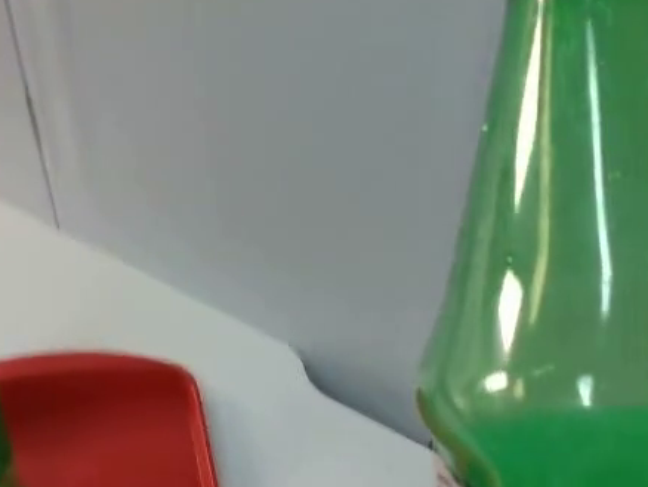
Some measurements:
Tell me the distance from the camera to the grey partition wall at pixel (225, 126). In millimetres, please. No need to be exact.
638
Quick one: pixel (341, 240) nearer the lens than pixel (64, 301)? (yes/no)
yes
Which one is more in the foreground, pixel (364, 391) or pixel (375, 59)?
pixel (375, 59)
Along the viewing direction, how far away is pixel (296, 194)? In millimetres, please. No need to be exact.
638
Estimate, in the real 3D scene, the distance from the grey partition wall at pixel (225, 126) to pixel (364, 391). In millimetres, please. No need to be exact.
241
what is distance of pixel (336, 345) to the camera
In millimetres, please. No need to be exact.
710
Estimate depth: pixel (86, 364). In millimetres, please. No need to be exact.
698
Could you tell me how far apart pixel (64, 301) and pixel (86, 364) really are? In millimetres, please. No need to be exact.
115
